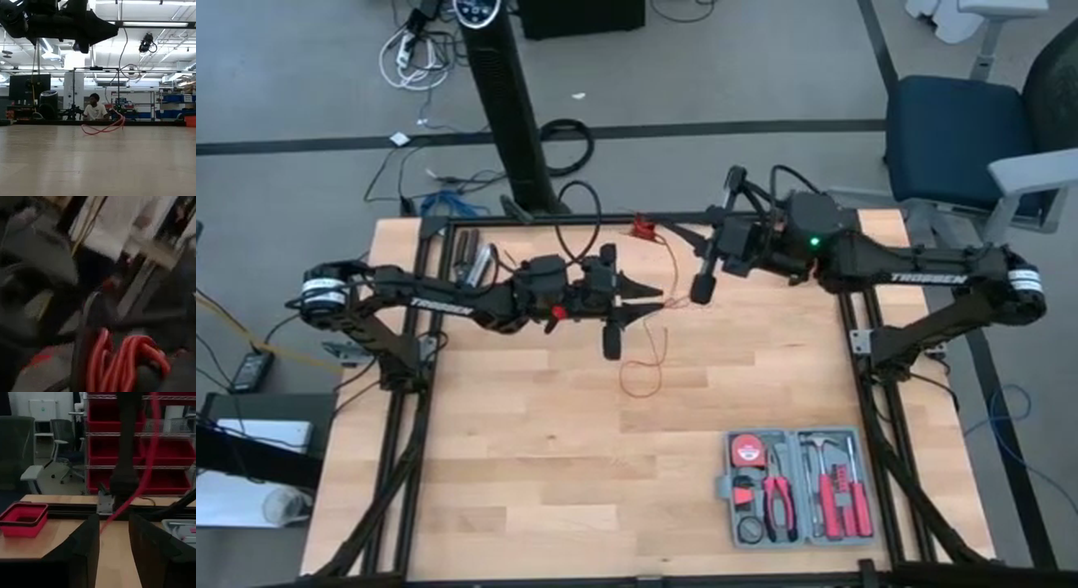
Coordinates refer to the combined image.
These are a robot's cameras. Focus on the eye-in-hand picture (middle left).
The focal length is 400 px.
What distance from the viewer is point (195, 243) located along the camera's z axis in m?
4.959

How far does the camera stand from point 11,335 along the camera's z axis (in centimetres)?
25.7

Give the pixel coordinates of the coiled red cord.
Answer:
[115, 381]

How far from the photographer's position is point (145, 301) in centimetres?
292.6

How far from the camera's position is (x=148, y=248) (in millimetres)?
2542
